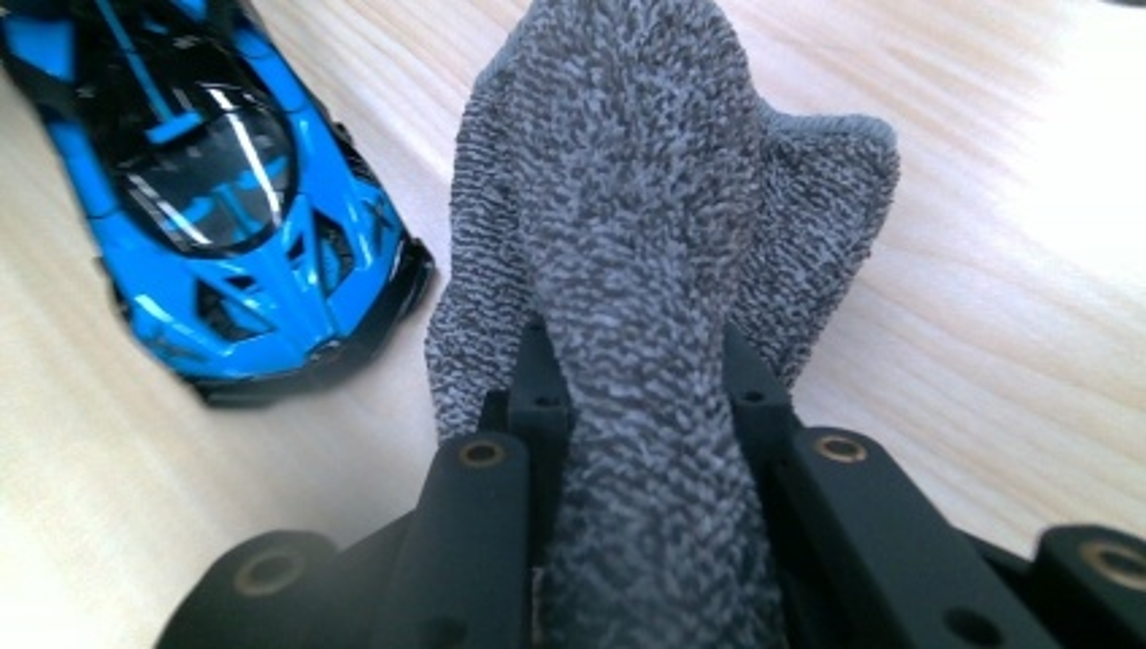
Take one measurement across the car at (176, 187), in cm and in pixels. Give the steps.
Real size ≈ 6.2 cm
Endpoints: (96, 242), (311, 96)
Size in the image = √((311 − 96)² + (242 − 96)²) = 260 px
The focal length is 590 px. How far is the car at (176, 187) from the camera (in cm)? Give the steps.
Distance = focal length × real size / size in the image = 590 × 6.2 / 260 = 14.1 cm
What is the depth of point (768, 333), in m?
0.107
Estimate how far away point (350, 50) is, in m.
0.193
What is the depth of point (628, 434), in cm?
7.1
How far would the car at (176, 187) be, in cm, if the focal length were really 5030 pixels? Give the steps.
Distance = focal length × real size / size in the image = 5030 × 6.2 / 260 = 119.9 cm
